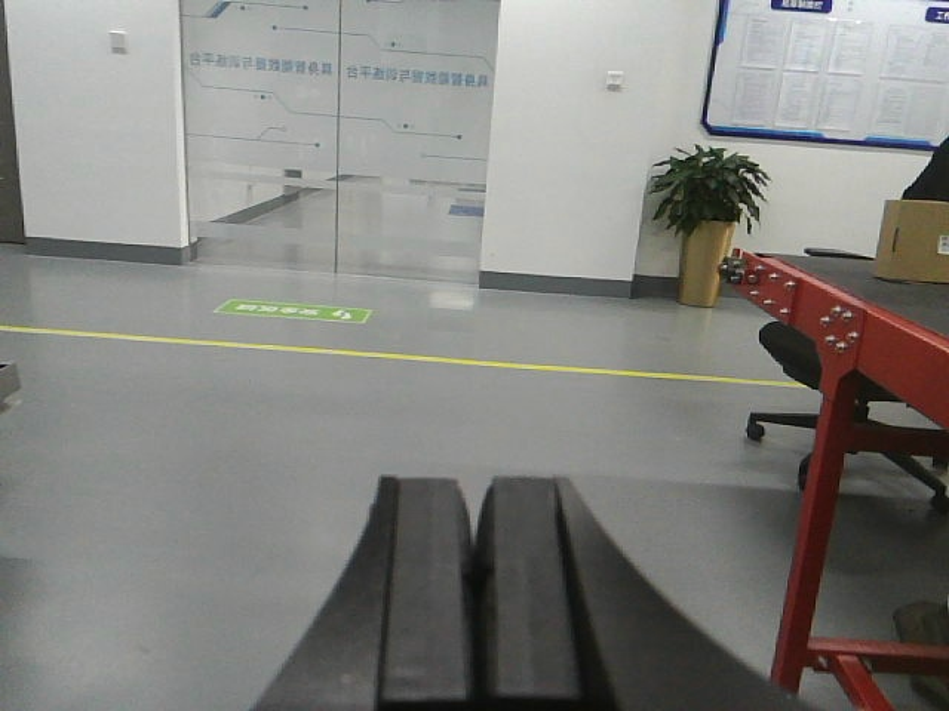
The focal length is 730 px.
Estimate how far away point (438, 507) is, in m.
0.10
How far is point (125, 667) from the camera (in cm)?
137.1
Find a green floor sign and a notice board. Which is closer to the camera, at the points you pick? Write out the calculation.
Green floor sign: pixel (292, 311), depth: about 380.9 cm
Notice board: pixel (831, 67), depth: about 447.1 cm
Comparison: 380.9 < 447.1
Answer: green floor sign
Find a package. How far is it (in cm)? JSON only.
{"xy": [915, 242], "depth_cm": 142.6}
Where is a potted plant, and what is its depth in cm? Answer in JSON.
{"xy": [708, 200], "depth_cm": 435.3}
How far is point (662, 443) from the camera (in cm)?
251.4
